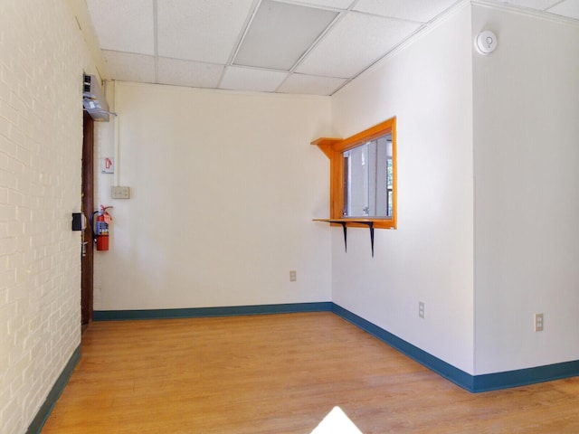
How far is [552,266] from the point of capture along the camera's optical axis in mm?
2492

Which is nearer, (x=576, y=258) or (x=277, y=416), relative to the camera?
(x=277, y=416)

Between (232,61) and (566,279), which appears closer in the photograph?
(566,279)

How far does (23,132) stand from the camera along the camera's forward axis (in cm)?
166

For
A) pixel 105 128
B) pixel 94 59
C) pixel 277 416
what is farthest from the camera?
pixel 105 128

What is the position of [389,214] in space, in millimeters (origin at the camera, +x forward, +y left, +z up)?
(3338, -874, 20)

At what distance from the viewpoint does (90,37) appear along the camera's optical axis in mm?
2900

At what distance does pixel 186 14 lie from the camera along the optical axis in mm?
2590

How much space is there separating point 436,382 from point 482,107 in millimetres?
1760

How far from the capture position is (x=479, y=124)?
7.64ft

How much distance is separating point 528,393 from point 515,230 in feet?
3.25

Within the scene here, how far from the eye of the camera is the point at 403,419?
201 centimetres

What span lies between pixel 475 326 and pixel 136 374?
7.25ft

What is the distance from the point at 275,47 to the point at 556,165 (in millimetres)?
2234

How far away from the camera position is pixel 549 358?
2.49 meters

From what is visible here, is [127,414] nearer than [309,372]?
Yes

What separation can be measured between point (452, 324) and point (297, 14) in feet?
7.63

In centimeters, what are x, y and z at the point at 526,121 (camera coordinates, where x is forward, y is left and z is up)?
(244, -152, 61)

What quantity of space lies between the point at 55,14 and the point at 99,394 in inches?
85.7

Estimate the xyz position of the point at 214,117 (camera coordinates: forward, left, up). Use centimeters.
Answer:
(413, 81, 108)

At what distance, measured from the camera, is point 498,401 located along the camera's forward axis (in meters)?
2.20

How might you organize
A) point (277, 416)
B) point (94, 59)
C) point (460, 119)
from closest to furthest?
1. point (277, 416)
2. point (460, 119)
3. point (94, 59)

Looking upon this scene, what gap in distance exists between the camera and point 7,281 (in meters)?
1.51
